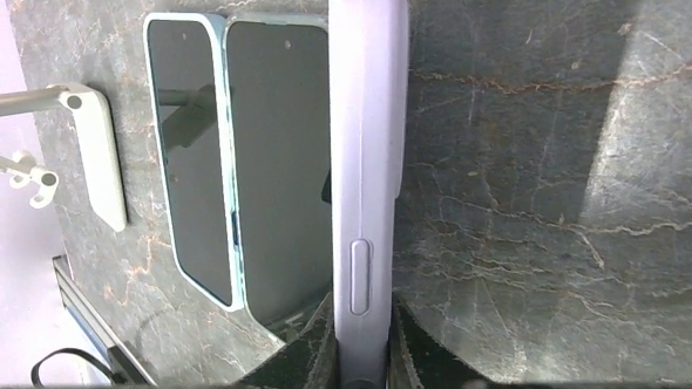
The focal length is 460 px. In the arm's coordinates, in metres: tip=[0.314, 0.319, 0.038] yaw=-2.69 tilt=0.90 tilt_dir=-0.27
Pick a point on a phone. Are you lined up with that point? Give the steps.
Phone: pixel (183, 41)
Where the gripper would land, going straight down: (416, 277)
Error right in the picture ~ -0.127 m
Error up in the picture ~ 0.086 m
Picture right, in the arm's axes = (cos(yaw), sin(yaw)) = (cos(-2.69), sin(-2.69)) = (-0.900, -0.436)
Picture up, in the arm's axes = (-sin(yaw), cos(yaw)) = (0.436, -0.900)
Move = error right * picture right + error up * picture up = -0.127 * (-0.900, -0.436) + 0.086 * (0.436, -0.900) = (0.152, -0.022) m
Target = tip + move = (0.314, 0.319) + (0.152, -0.022) = (0.466, 0.297) m
Distance to move = sqrt(0.152**2 + (-0.022)**2) = 0.154 m
Lined up (within 0.02 m)? 0.154 >= 0.02, so no
